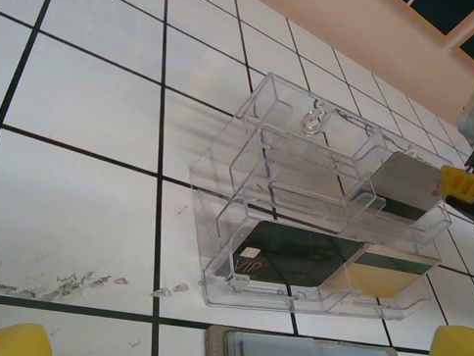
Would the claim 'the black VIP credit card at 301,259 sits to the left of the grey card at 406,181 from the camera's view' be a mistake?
no

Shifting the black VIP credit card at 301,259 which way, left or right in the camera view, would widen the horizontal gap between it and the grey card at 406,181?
left

